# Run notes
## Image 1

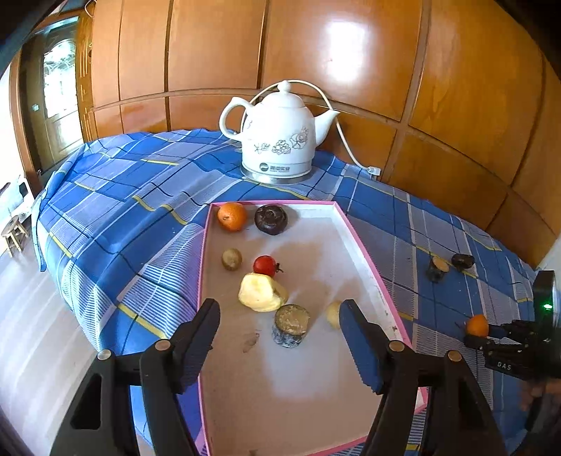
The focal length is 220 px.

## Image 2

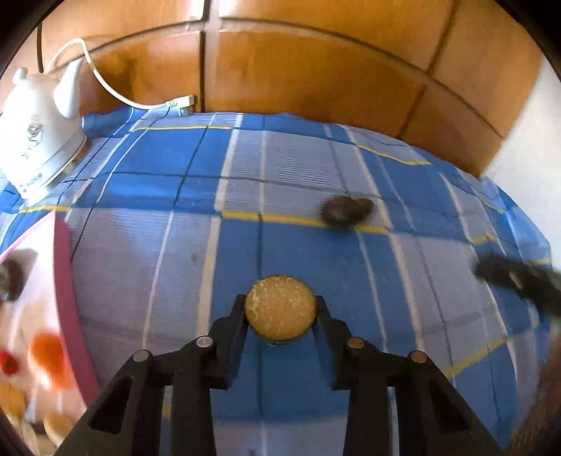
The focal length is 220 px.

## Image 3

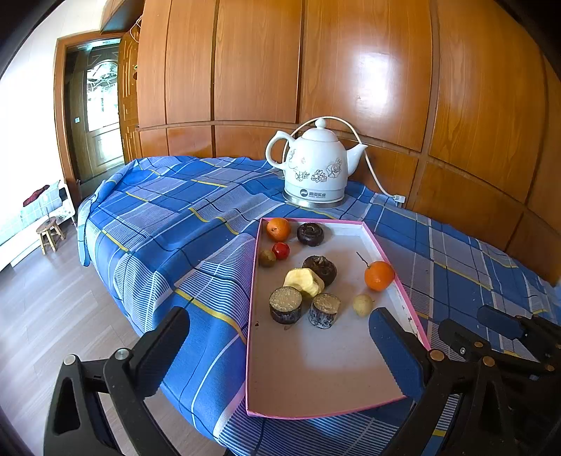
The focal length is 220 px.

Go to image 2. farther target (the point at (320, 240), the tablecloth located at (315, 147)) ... the tablecloth located at (315, 147)
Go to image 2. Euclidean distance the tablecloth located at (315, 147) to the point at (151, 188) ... 20.6 cm
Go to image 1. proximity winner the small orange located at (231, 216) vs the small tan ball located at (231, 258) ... the small tan ball
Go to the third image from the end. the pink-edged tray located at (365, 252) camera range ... 24.6 cm
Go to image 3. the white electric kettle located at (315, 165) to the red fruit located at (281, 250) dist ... 21.8 cm
